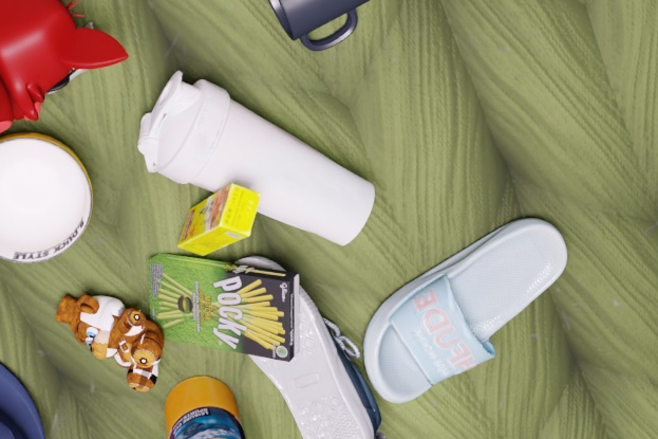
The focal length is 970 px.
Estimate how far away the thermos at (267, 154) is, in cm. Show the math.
Opposite edges: (144, 114), (373, 208)
Real size across the view ≈ 22.9 cm
Apparent size = √((373 - 144)² + (208 - 114)²) = 248 px
Depth = focal length × real size / apparent size = 970 × 22.9 / 248 = 89.6 cm
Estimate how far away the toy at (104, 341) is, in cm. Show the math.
Opposite edges: (65, 295), (158, 376)
Real size across the view ≈ 11.9 cm
Apparent size = √((158 - 65)² + (376 - 295)²) = 123 px
Depth = focal length × real size / apparent size = 970 × 11.9 / 123 = 93.8 cm
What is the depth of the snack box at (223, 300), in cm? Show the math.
Opposite edges: (150, 293), (294, 317)
Real size across the view ≈ 14.0 cm
Apparent size = √((294 - 150)² + (317 - 293)²) = 146 px
Depth = focal length × real size / apparent size = 970 × 14.0 / 146 = 93.0 cm
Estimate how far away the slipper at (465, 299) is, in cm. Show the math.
Opposite edges: (367, 372), (568, 250)
Real size across the view ≈ 23.7 cm
Apparent size = √((568 - 367)² + (372 - 250)²) = 235 px
Depth = focal length × real size / apparent size = 970 × 23.7 / 235 = 97.8 cm
